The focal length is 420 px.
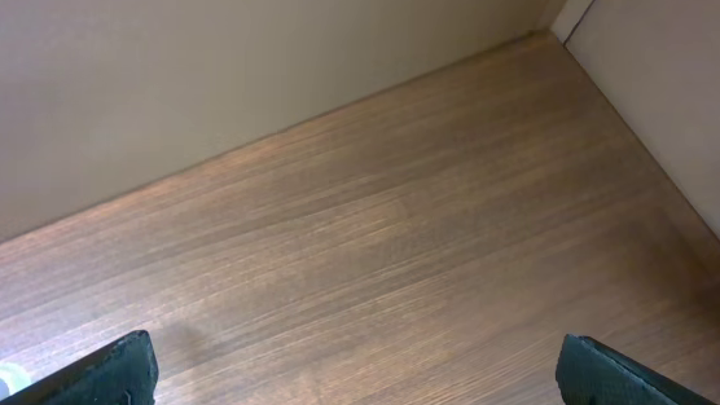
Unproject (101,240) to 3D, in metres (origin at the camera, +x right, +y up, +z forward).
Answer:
(-0.312, -0.045, 0.509)

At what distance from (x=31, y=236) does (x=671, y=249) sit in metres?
0.768

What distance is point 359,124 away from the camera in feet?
1.828

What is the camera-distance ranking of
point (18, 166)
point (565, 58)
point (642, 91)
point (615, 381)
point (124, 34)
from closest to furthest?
1. point (615, 381)
2. point (124, 34)
3. point (18, 166)
4. point (642, 91)
5. point (565, 58)

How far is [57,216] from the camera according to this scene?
1.679ft

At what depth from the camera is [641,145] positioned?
53.7cm

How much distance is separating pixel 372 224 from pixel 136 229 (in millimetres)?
287

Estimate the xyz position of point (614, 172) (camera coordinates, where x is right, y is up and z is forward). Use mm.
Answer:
(322, 38, 523)

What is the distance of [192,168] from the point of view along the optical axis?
54.0 cm

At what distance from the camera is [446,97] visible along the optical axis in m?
0.569

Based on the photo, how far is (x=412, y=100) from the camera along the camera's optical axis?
56.9 cm

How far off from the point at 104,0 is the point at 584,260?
52.9cm

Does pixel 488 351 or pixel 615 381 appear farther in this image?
pixel 488 351

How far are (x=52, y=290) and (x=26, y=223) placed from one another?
8.7cm

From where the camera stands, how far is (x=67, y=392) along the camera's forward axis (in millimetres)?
68

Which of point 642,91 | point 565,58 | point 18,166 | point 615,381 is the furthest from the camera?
point 565,58

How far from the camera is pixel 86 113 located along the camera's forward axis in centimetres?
39.3

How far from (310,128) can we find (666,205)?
45.6cm

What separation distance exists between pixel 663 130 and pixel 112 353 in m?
0.616

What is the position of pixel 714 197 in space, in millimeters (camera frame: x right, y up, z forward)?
(420, 6, 486)

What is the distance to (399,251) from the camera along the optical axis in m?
0.493

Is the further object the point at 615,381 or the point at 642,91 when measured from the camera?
the point at 642,91

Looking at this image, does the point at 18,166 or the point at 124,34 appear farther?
the point at 18,166
